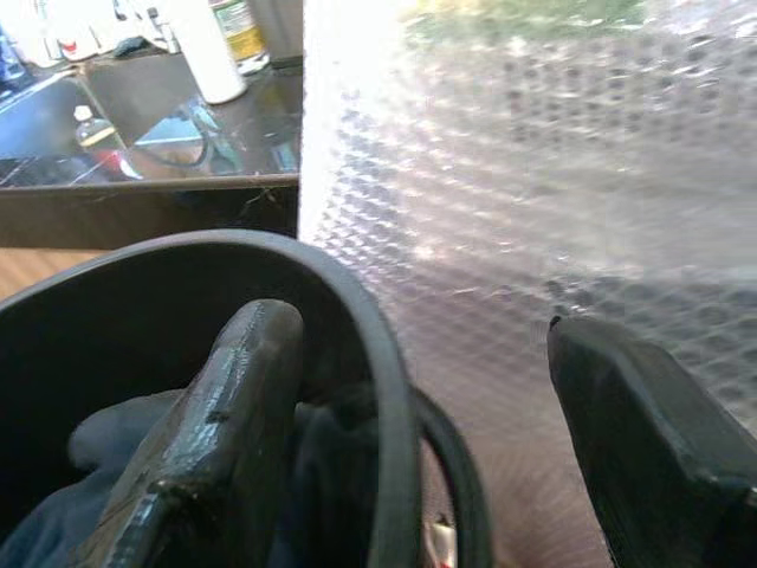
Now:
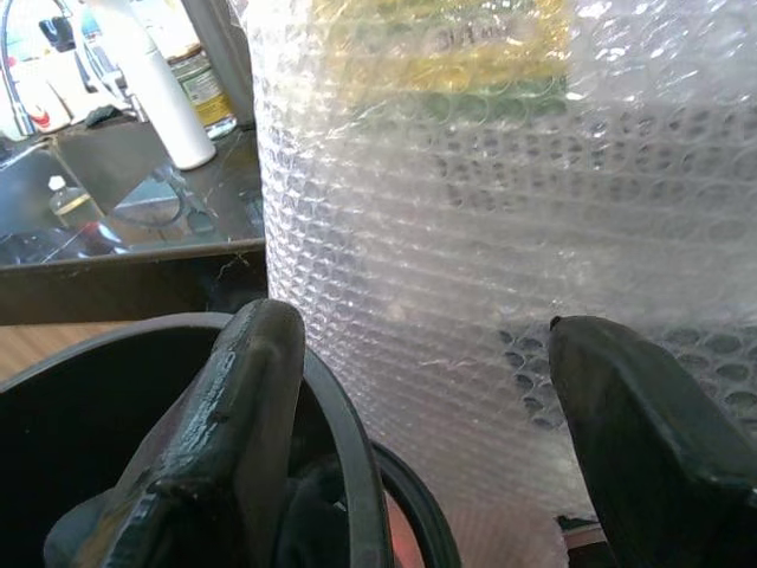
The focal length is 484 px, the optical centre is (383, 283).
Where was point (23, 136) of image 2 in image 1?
[50, 63]
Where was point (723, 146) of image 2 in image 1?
out of view
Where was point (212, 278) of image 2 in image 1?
[236, 213]
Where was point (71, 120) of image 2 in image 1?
[99, 49]
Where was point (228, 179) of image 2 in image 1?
[258, 115]
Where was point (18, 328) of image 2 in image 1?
[41, 252]
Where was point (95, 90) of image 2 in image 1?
[125, 18]
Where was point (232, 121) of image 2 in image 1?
[264, 57]
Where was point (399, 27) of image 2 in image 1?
out of view
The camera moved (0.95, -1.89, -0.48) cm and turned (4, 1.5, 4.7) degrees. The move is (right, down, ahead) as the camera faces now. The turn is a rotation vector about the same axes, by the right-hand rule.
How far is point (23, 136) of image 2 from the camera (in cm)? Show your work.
Match in image 1: (50, 63)
Lens distortion: small
With the camera's turn undone = (50, 63) rotated by (-4, -1.5, -4.7) degrees = (25, 127)
Shift in y = 127 - 136 = -9 px, too small to triangulate
Depth by eye ~ 99.3 cm
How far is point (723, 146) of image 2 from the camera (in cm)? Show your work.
Match in image 1: out of view, so can't triangulate
Depth by eye ~ 11.7 cm
